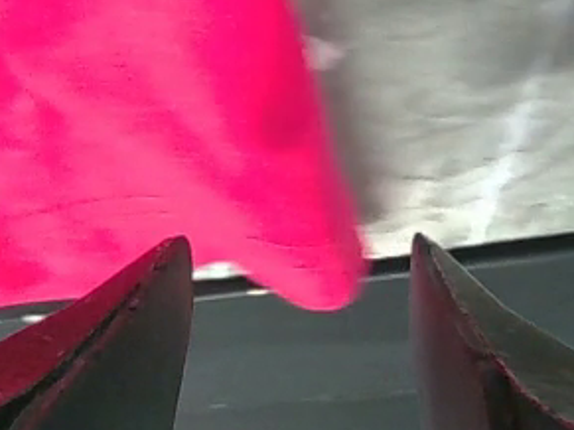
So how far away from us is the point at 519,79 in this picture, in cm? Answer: ~16 cm
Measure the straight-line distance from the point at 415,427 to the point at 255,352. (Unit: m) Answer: ~0.07 m
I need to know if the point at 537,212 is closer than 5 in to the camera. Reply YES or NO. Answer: NO
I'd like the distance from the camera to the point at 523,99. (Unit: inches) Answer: ~7 in
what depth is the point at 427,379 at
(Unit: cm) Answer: ~13 cm
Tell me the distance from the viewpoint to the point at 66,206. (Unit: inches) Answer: ~8 in
